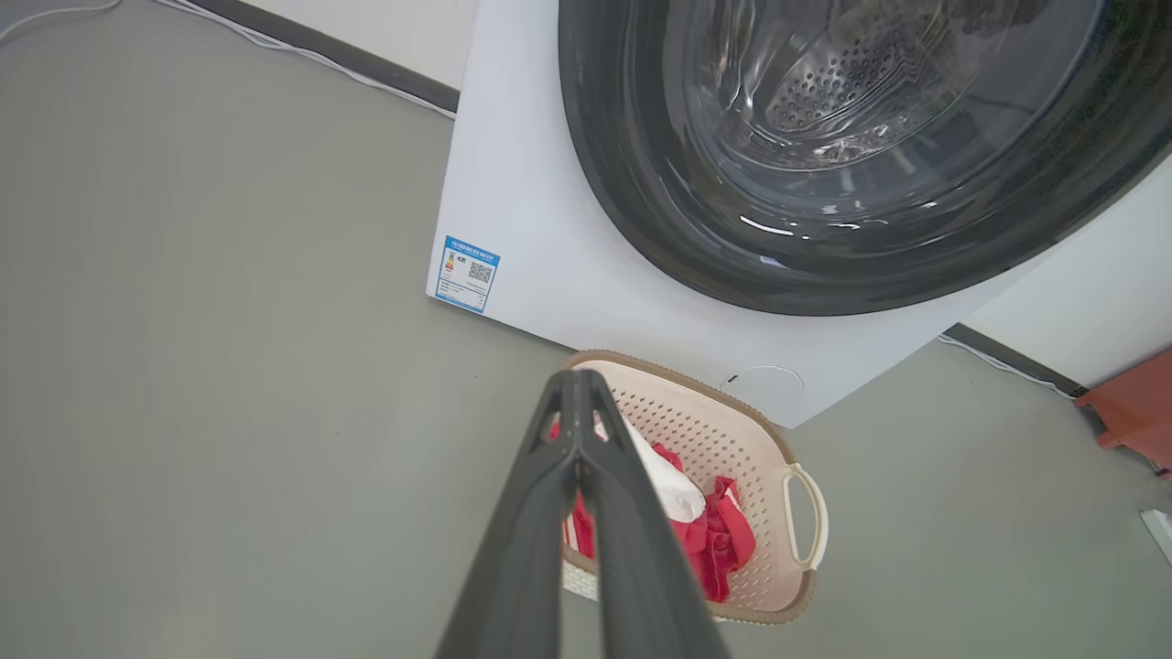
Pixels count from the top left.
Quick check: width of the blue-edged sticker, in cm? Round it. Leave out the unit.
=> 7
Which is nearer in depth, the washing machine or the blue-edged sticker?
=> washing machine
the depth at the laundry basket, in cm? Round it. Leave out the unit.
=> 55
